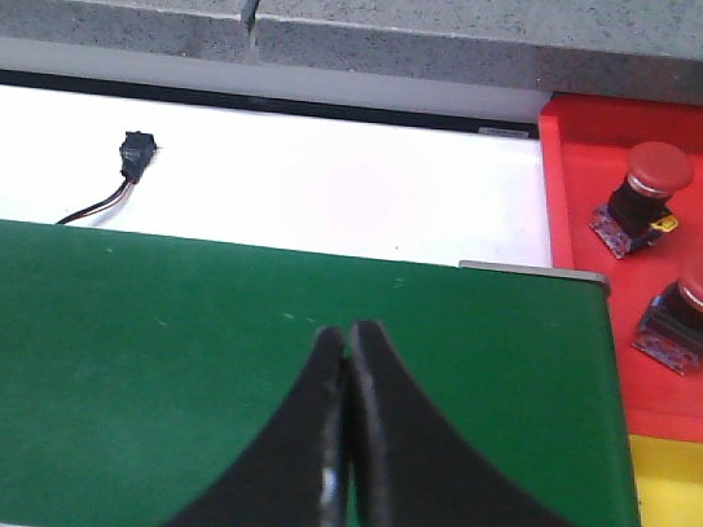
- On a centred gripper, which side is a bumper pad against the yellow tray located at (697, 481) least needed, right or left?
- left
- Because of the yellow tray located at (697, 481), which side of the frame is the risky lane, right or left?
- right
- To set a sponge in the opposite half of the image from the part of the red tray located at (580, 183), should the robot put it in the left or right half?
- left
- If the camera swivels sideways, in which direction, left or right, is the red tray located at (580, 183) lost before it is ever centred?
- left
